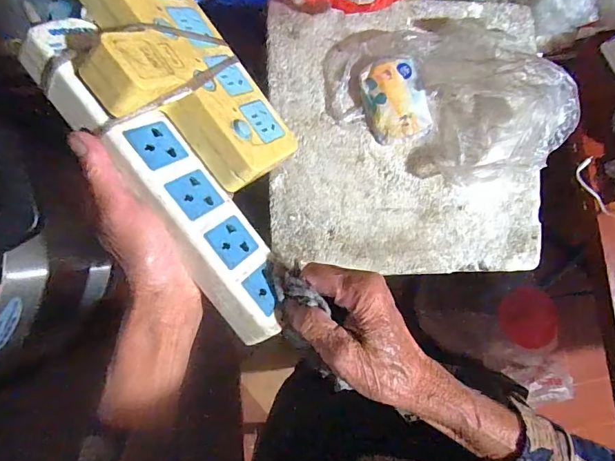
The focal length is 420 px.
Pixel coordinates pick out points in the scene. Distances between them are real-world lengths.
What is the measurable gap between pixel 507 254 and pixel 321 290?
0.249m

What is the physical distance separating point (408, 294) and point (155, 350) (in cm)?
85.1

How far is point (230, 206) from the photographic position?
0.310 metres

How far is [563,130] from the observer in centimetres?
37.9

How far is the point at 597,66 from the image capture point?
653mm

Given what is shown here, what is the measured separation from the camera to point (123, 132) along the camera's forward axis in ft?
0.912

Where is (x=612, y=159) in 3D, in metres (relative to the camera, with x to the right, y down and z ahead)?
(0.478, -0.112, 0.631)

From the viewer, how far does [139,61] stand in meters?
0.265

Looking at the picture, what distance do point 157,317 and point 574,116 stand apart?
39.2cm

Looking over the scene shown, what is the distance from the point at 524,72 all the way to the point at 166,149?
0.303 meters

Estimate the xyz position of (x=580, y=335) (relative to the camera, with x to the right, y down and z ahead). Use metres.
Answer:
(0.853, 0.329, 1.257)

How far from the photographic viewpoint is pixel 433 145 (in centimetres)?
42.6

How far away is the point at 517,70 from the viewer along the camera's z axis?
1.167ft

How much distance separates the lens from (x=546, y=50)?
27.80 inches

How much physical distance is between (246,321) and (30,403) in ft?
1.432

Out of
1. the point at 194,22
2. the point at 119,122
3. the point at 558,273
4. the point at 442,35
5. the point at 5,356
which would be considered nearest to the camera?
the point at 119,122

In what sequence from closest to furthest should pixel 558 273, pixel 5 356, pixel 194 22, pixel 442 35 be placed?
pixel 194 22
pixel 442 35
pixel 5 356
pixel 558 273

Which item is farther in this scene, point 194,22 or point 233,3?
point 233,3

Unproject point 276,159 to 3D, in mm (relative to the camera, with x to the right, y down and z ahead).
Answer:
(-23, -54, 321)

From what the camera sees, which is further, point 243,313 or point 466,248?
point 466,248

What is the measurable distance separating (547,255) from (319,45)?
0.785 meters

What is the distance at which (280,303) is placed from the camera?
0.297 meters

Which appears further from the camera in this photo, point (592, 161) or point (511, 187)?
point (592, 161)
